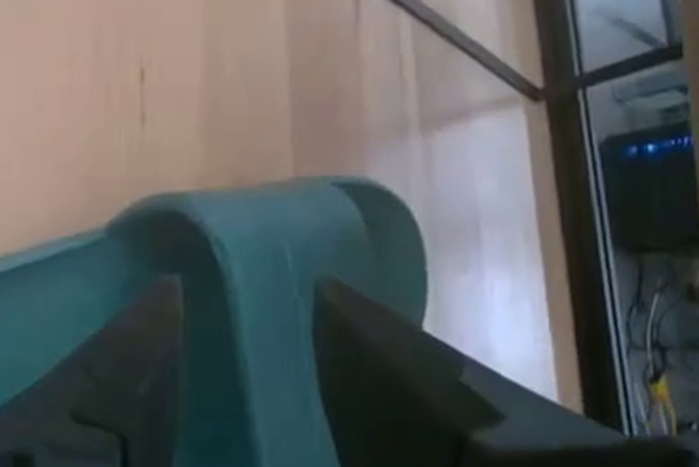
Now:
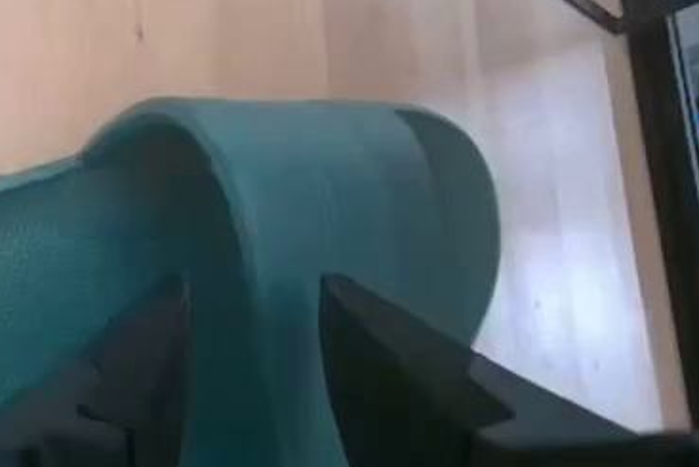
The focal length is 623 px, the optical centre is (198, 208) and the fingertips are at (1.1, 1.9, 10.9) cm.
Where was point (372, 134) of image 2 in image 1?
[322, 205]
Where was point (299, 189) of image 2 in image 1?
[269, 253]
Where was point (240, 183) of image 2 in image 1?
[227, 251]
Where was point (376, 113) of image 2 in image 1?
[325, 188]
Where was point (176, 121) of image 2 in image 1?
[175, 207]
